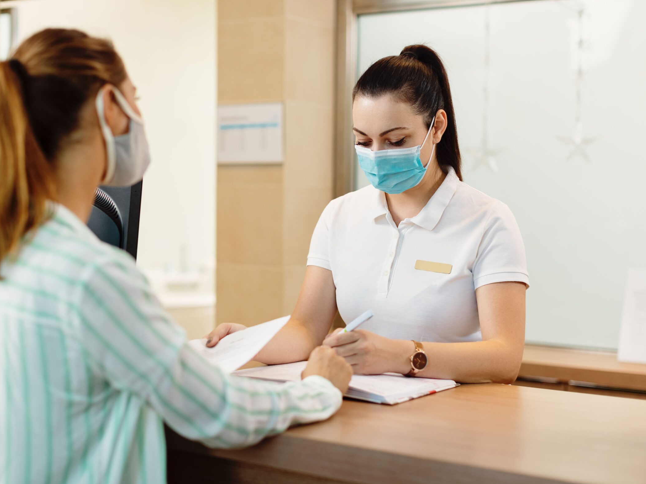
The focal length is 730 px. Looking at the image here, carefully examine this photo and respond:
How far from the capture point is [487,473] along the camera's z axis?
93 centimetres

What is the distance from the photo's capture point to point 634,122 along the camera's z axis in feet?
9.82

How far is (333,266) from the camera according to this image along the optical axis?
1897 mm

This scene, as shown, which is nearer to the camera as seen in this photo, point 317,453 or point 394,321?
point 317,453

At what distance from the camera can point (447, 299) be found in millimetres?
1702

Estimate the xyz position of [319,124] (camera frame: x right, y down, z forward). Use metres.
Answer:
(-0.02, -0.56, 3.48)

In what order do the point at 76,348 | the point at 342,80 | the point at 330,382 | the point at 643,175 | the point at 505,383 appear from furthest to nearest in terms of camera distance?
the point at 342,80, the point at 643,175, the point at 505,383, the point at 330,382, the point at 76,348

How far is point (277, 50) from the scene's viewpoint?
328cm

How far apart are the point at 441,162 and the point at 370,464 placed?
1073 mm

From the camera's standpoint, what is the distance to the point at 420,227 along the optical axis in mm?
1789

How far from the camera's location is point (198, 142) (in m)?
5.66

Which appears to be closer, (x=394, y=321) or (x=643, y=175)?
(x=394, y=321)

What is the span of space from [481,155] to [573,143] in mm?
391

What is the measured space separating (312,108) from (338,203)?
5.07 ft

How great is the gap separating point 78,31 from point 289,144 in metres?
2.27

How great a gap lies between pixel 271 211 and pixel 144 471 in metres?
2.38

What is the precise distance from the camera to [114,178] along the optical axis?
3.73ft

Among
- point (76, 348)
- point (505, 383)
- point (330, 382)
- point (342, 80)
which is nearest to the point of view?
point (76, 348)

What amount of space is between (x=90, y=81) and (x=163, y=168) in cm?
456

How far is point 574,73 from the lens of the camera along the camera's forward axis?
3092 millimetres

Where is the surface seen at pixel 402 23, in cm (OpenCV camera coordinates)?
(37, -102, 342)

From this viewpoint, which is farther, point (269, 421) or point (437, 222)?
point (437, 222)

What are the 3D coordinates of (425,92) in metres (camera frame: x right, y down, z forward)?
(0.25, -0.37, 1.81)
